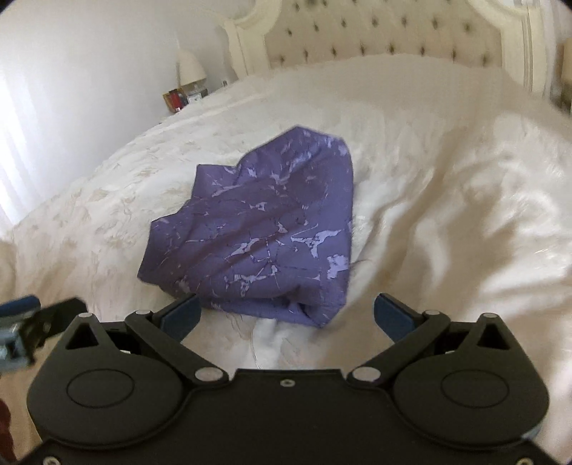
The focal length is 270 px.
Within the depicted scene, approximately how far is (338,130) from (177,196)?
14.24 inches

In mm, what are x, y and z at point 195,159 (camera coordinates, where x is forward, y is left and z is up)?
(581, 226, 190)

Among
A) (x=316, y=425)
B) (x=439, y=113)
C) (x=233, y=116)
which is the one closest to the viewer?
(x=316, y=425)

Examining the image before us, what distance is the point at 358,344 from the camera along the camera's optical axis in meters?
0.20

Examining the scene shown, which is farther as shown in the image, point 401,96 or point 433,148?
point 401,96

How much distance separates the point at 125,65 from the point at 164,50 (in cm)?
32.5

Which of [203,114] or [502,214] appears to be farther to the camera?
[203,114]

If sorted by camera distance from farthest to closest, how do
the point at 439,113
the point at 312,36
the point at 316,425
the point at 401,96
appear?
1. the point at 312,36
2. the point at 401,96
3. the point at 439,113
4. the point at 316,425

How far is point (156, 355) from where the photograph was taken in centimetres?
6.5

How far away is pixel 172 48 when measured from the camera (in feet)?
4.48

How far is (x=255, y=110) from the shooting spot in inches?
31.22

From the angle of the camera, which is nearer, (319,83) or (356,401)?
(356,401)

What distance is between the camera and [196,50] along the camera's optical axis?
4.641ft

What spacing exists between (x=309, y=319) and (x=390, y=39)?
1.29 meters

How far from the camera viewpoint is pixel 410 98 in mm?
610

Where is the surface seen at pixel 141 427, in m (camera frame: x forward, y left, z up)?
(0.036, 0.029, -0.036)

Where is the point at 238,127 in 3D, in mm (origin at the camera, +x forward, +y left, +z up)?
(695, 147, 315)

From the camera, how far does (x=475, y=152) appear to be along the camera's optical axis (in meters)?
0.30

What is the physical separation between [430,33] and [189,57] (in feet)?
4.73

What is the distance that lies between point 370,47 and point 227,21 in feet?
2.90

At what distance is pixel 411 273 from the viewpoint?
0.697 ft

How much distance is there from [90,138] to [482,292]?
171.4 cm

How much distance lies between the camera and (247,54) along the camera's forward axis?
1.30 m
